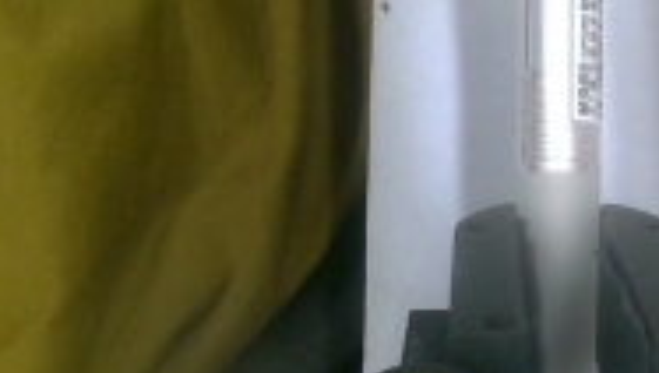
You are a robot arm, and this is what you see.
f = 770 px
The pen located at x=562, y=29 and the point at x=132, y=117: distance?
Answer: I get 14.7cm.
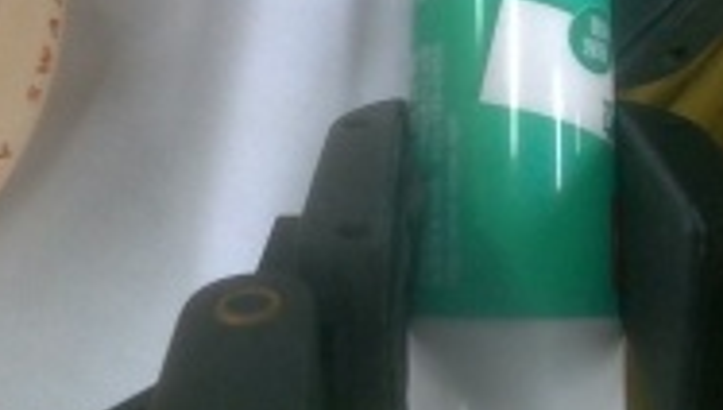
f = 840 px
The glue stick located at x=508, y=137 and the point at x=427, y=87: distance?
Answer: I get 1.0cm.
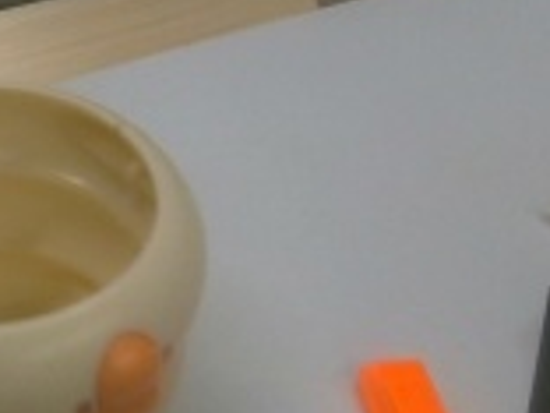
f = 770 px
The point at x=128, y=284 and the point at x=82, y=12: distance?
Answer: I get 33.9cm.
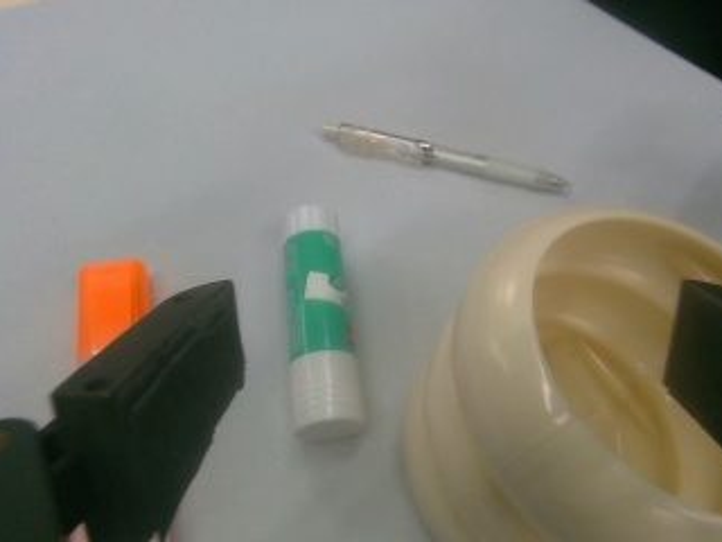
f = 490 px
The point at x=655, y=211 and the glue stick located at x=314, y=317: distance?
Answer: I get 23.0cm.
